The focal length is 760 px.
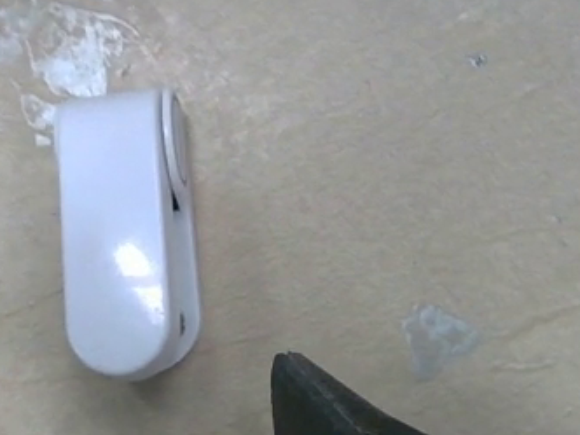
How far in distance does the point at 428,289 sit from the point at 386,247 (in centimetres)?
1.4

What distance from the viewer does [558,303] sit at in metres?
0.189

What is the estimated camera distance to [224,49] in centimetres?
19.3

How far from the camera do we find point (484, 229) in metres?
0.190

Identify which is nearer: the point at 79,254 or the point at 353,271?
the point at 79,254

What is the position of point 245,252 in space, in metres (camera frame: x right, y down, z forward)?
(-0.011, 0.009, 0.189)

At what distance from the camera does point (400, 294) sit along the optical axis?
0.618 feet

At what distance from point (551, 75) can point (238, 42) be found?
0.237 ft

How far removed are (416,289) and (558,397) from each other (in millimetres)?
40

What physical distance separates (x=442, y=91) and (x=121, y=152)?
80mm

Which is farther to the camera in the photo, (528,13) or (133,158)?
(528,13)

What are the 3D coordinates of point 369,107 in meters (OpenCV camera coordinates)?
(0.018, -0.026, 0.192)

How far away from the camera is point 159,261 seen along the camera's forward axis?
0.151 meters

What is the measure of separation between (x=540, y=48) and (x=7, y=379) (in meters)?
0.152

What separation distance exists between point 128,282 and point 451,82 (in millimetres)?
92

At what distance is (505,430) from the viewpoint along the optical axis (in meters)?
0.186

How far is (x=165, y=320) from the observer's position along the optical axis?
148 millimetres

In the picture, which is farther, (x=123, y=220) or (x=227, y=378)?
(x=227, y=378)

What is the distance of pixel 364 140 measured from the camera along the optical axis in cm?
19.1

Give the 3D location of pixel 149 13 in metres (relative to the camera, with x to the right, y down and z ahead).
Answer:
(-0.036, -0.051, 0.193)

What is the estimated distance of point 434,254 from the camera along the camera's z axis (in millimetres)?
189
